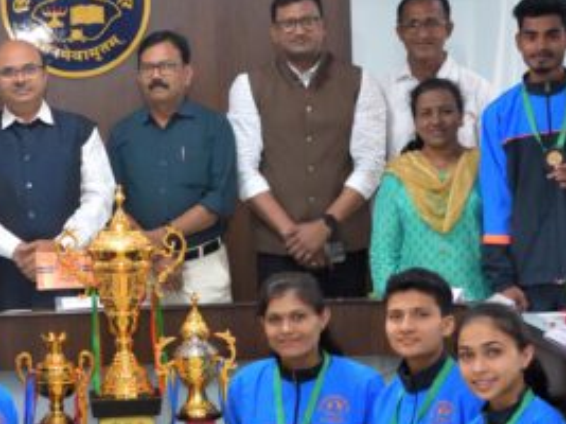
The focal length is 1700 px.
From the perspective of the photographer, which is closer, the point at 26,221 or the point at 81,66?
the point at 26,221

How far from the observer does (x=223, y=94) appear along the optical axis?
690 centimetres

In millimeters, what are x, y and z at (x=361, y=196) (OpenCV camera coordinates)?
(272, -55, 5974)

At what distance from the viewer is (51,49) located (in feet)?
22.4

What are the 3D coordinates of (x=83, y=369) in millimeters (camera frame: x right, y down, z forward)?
(-566, 449, 4801)

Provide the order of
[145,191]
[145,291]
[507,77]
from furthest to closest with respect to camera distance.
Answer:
[507,77] > [145,191] > [145,291]

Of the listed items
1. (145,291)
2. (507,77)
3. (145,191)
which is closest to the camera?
(145,291)

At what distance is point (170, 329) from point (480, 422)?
146cm

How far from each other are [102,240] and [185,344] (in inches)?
14.4

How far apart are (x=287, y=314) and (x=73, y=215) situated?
1540 mm

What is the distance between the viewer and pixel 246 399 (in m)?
4.56

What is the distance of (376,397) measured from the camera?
14.8 feet

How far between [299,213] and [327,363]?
5.03 feet

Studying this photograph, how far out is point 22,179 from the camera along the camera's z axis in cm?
576

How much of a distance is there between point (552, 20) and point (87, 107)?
2130 millimetres

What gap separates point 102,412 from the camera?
4538 millimetres

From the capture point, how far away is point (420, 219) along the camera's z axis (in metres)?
5.51

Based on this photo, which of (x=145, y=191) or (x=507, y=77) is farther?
(x=507, y=77)

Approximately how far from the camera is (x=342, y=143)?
604cm

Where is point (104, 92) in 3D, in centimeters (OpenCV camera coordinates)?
(-72, -48, 684)

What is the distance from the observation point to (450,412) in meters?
4.25

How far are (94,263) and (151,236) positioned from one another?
37.8 inches
